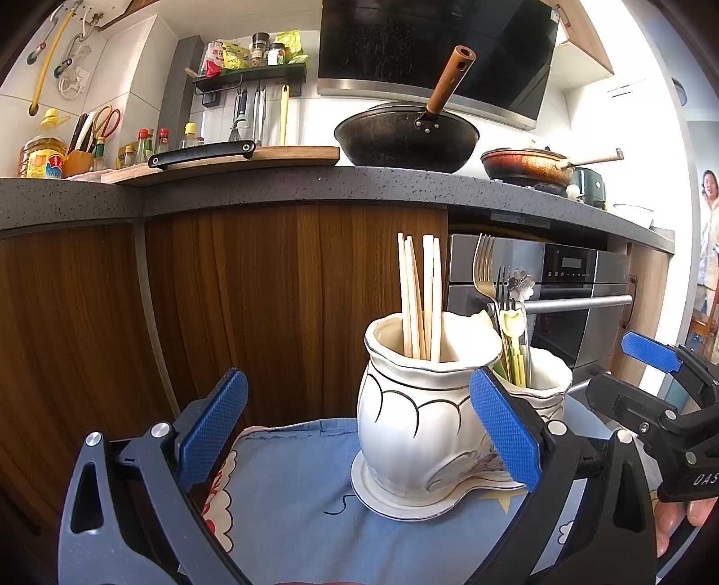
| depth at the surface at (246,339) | 390 mm |
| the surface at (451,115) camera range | 460 mm |
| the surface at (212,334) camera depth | 381 mm |
